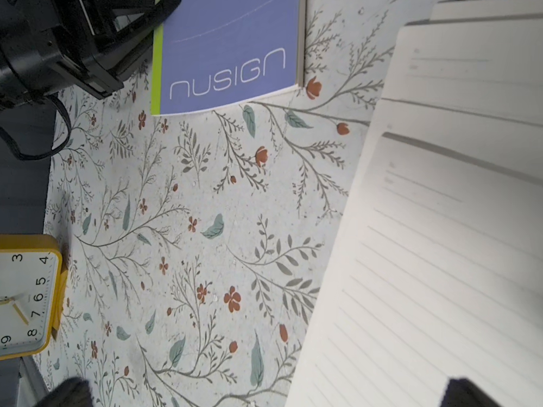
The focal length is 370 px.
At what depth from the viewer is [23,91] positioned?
26.7 cm

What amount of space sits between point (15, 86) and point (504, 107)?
12.02 inches

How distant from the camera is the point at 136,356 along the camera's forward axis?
34.4cm

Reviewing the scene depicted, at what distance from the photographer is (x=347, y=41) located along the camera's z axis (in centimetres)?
19.4

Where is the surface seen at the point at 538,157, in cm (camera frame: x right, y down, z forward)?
(9.5, -1.5, 12.9)

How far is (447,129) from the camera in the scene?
0.497 ft

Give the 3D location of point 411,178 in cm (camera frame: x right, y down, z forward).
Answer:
(6.2, -1.1, 16.2)

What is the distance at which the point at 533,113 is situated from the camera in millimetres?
131

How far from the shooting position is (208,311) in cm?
27.1

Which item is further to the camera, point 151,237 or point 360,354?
point 151,237

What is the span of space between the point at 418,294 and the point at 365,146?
70mm

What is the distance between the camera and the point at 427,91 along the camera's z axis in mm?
158

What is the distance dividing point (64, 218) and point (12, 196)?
14.1cm

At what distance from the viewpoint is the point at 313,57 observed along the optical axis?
0.210 meters

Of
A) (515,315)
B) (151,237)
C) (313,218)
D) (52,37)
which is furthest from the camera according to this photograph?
(151,237)

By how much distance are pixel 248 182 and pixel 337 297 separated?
0.094 meters

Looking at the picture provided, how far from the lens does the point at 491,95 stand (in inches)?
5.54

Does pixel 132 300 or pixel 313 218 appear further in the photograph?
pixel 132 300

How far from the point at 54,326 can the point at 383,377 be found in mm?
487

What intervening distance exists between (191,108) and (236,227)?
98 mm

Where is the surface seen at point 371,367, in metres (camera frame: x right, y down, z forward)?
(0.047, 0.072, 0.175)

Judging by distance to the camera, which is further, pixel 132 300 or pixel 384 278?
pixel 132 300

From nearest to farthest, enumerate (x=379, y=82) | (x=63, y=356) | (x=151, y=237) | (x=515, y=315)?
(x=515, y=315)
(x=379, y=82)
(x=151, y=237)
(x=63, y=356)
